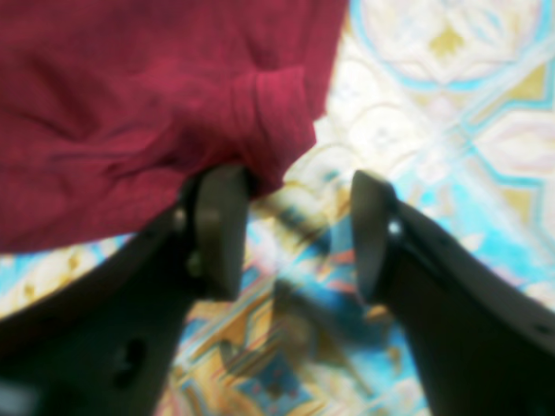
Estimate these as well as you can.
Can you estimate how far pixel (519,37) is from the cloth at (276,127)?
10.7 centimeters
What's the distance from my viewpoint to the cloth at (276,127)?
Roughly 13.2 centimeters from the viewpoint.
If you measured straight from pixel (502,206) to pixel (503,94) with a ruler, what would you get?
Around 4.7 centimeters, point to point.
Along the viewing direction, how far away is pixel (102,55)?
Around 15.4 centimeters.
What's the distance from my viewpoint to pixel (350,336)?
Depth: 14.2 centimeters.
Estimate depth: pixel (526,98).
I'd estimate 12.5 centimeters.
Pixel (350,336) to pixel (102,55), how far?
That's roughly 17.5 centimeters.
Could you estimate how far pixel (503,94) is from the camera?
Depth: 12.7 centimeters.
